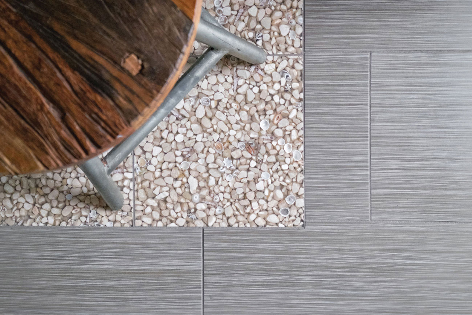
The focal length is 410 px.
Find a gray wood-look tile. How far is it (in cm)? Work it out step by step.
Position in the image: (336, 135)
Endpoints: (336, 55), (336, 217)
Apparent span = 217 - 55 = 162 px
True span: about 29.0 cm
Depth = focal length * true span / apparent span = 410 * 29.0 / 162 = 73.4 cm
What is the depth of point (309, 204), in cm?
74.3
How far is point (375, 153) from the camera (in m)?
0.739
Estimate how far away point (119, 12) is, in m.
0.442
